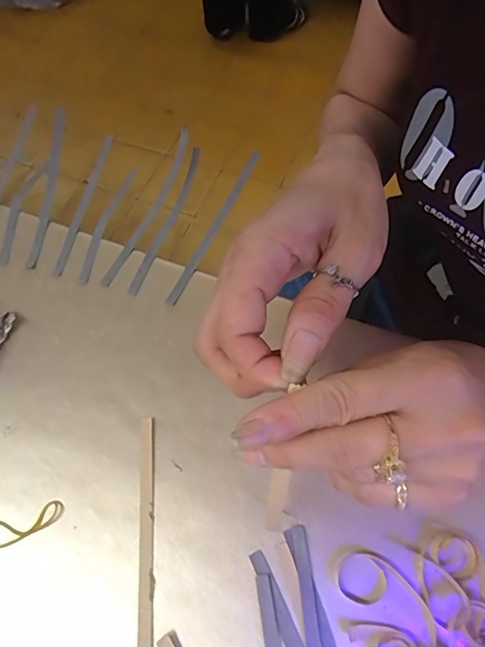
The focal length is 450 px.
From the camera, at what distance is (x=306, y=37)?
63.66 inches

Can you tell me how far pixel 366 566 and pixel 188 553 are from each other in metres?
0.114

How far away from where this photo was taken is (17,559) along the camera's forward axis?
29.5 centimetres

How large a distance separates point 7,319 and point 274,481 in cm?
24.9

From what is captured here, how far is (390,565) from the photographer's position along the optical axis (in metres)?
0.284

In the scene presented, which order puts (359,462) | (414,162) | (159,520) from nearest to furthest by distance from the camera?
(359,462), (414,162), (159,520)

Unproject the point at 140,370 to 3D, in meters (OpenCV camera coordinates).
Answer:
(-0.079, 0.037, 0.352)

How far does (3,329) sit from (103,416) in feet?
0.375

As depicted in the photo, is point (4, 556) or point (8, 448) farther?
point (8, 448)

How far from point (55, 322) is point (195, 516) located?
0.638ft

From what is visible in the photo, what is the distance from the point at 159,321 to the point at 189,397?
0.233 feet

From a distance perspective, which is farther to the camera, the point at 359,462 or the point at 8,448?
the point at 8,448

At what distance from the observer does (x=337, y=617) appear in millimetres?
276

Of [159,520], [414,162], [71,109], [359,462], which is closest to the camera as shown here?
[359,462]

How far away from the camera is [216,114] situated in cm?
153.9

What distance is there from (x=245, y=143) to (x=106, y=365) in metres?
1.344

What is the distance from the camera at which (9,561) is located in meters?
0.294

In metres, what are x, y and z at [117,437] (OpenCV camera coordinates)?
(-0.092, 0.083, 0.332)

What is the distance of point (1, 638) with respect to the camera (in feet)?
0.908

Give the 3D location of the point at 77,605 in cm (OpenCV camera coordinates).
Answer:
(-10.3, 17.7, 28.3)

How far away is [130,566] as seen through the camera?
0.293 m

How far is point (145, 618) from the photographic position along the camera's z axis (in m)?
0.279

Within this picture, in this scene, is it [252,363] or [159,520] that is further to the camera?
[159,520]
